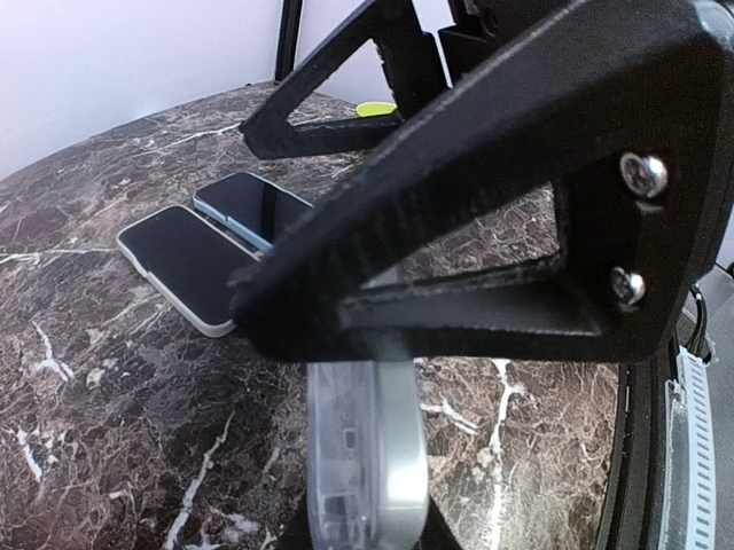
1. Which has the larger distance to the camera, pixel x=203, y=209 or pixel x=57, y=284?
Pixel x=203, y=209.
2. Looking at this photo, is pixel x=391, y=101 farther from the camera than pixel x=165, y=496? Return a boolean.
True
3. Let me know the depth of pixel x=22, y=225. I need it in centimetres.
About 30.1 cm.
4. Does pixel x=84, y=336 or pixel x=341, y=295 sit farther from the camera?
Pixel x=84, y=336.
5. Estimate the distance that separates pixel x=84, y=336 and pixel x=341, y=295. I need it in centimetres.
About 26.4 cm.
